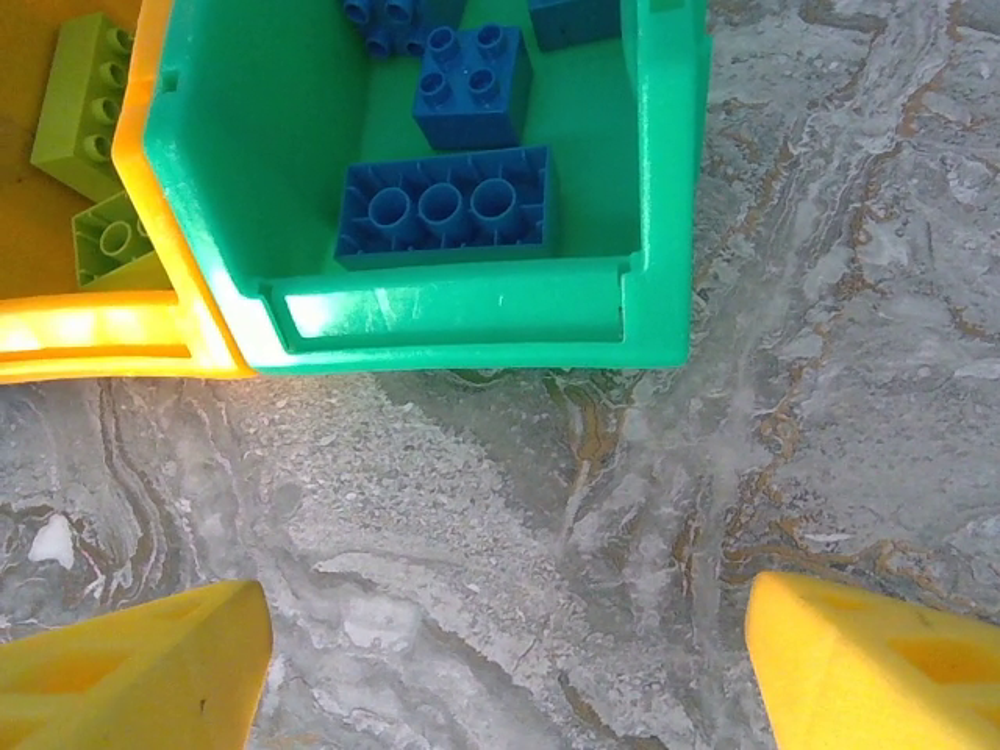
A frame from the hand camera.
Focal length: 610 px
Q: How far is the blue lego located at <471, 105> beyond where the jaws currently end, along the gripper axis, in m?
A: ~0.136 metres.
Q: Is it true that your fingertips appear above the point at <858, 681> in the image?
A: Yes.
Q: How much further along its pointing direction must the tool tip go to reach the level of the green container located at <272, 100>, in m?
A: ~0.114 metres.
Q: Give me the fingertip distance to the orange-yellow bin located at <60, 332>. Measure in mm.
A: ~170 millimetres.
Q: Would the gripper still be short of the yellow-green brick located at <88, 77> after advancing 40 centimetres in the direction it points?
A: No.
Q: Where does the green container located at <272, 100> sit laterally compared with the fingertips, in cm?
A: Left by 6.4 centimetres.
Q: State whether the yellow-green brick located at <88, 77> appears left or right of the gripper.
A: Left.
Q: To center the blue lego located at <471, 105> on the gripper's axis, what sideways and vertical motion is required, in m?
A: Left by 0.010 metres, up by 0.067 metres.
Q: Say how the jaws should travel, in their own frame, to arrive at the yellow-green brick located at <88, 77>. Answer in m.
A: Left by 0.153 metres, up by 0.076 metres, forward by 0.179 metres.
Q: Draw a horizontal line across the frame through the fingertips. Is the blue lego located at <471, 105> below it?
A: No.
